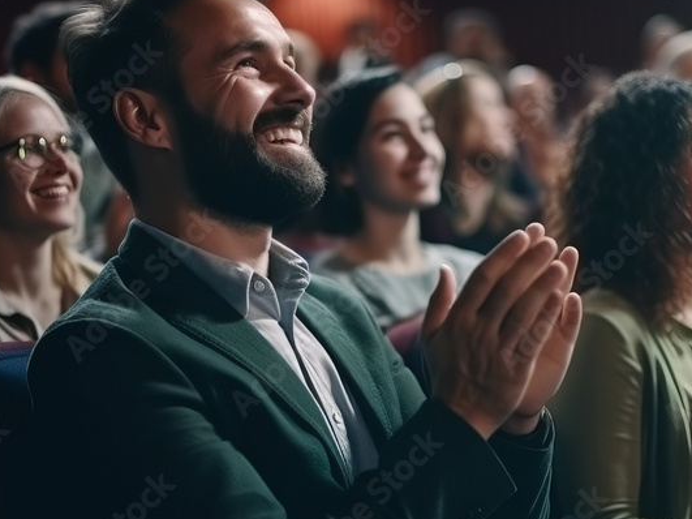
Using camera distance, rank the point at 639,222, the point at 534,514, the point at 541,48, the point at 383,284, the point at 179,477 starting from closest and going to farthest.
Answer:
the point at 179,477 < the point at 534,514 < the point at 639,222 < the point at 383,284 < the point at 541,48

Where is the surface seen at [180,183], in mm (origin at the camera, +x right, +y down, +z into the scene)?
(-178, -82, 1386)

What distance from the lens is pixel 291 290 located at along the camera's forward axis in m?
1.42

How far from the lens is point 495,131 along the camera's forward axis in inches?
138

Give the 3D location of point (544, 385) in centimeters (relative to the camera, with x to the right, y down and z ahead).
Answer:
(20, 13, 129)

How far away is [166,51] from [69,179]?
706 mm

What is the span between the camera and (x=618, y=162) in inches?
76.7

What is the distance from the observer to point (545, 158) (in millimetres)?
4939

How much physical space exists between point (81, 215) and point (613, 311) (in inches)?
46.2

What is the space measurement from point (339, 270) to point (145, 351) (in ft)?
5.59

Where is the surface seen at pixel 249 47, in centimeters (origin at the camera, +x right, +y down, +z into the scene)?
(-10, -23, 139)

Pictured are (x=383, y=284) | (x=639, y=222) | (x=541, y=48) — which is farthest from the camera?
(x=541, y=48)

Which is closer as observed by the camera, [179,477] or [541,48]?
[179,477]

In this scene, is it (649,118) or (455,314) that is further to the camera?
(649,118)

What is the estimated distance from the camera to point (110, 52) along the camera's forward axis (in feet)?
4.64

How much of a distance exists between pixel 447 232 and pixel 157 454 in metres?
2.42

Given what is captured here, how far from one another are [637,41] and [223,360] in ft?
25.5

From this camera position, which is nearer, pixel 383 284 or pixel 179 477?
pixel 179 477

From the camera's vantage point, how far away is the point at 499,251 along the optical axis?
1.20 meters

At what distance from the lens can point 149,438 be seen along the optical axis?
47.3 inches

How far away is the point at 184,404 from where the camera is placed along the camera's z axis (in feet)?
4.06

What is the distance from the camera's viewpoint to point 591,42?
28.7 ft

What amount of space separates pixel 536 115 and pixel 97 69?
382 cm
